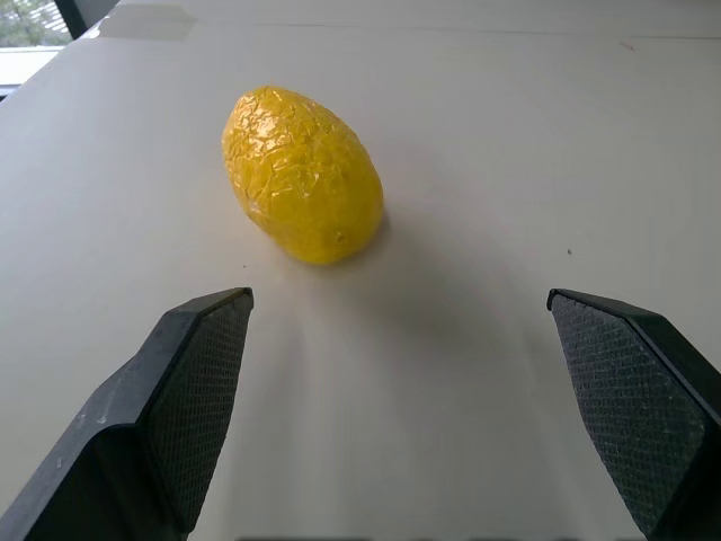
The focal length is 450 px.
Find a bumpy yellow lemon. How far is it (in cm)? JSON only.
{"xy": [301, 171], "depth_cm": 13.9}
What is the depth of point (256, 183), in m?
0.146
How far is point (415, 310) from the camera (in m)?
0.141
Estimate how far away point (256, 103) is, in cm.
15.8
